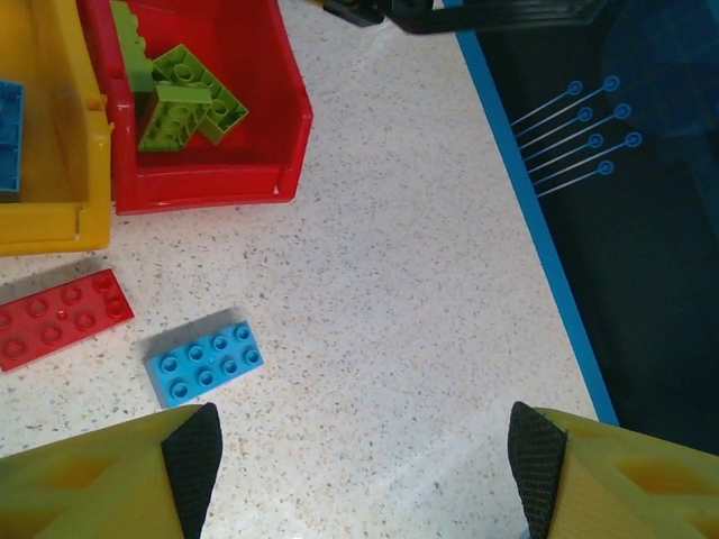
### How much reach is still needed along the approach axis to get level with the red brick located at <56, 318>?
Approximately 120 mm.

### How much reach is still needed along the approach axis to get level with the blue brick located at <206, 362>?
Approximately 142 mm.

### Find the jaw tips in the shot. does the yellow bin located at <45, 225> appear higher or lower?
Higher.

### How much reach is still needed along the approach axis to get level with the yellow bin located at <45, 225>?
Approximately 133 mm.

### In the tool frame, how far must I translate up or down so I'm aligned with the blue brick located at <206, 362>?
Down 98 mm.

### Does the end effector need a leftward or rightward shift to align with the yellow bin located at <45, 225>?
Left.

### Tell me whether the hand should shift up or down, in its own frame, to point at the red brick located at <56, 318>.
Down.

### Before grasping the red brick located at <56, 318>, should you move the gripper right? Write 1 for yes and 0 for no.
0

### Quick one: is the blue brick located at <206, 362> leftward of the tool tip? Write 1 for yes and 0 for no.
1

